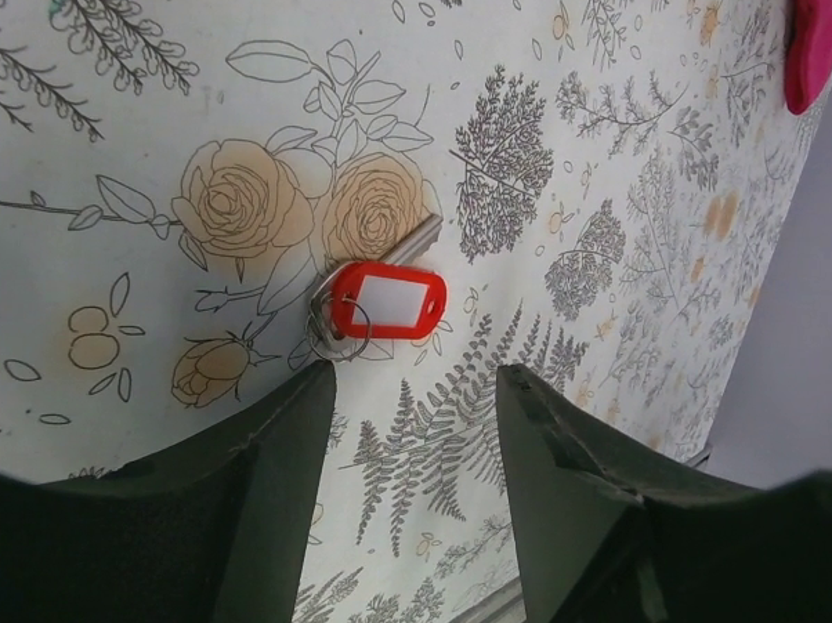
Prompt: In the left-right direction, how far is the red tag from the fingers?
Response: 0.3 centimetres to the left.

Prompt: Quick check: fingertips to the red tag, along the approach axis, how far?
Response: Roughly 2.3 centimetres.

